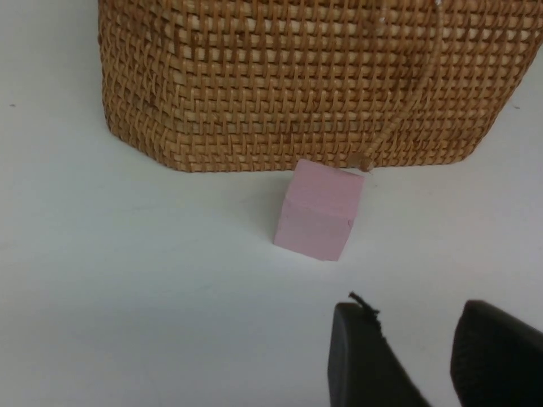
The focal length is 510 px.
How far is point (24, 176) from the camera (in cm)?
28.8
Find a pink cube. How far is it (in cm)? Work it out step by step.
Location: (318, 213)
Endpoints: (305, 254), (332, 168)
Span in pixels = √((332 − 305)² + (254 − 168)²) = 90 px
Actual span ≈ 4.6 cm
Distance from the camera = focal length × actual span ÷ span in pixels = 510 × 4.6 ÷ 90 = 26.1 cm
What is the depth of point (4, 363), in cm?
21.1
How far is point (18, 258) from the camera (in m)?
0.25
